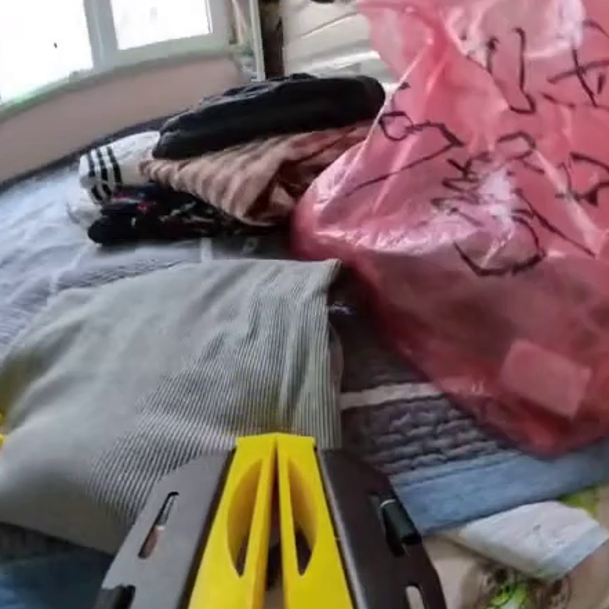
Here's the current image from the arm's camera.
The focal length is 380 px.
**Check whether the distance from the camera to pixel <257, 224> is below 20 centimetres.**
no

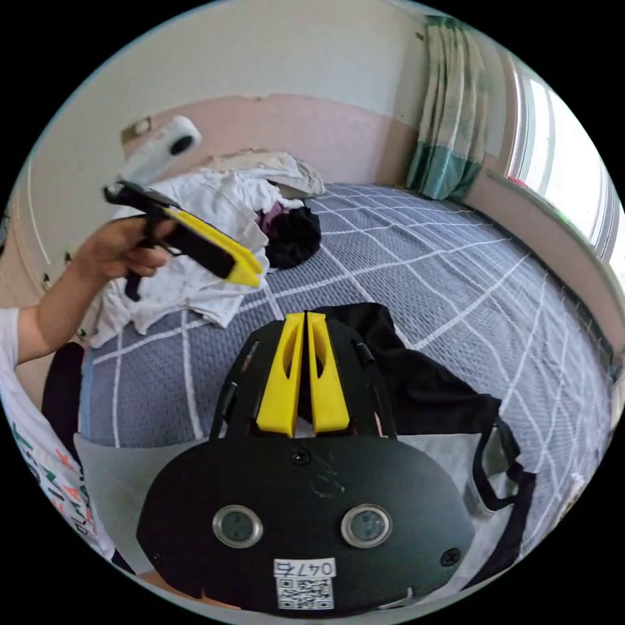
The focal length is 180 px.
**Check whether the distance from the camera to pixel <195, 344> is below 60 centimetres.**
yes

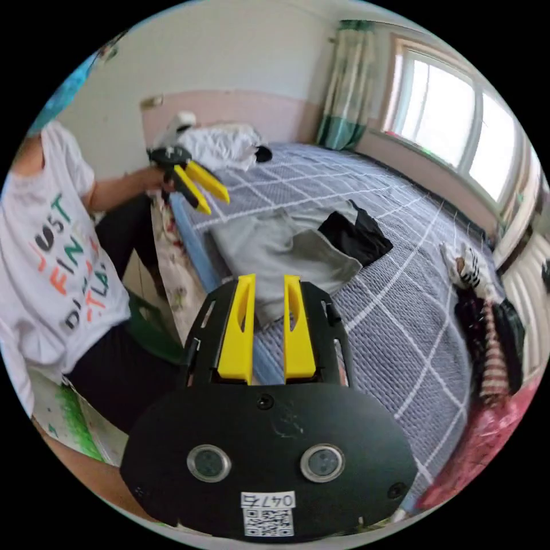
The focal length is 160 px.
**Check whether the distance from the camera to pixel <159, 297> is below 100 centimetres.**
yes

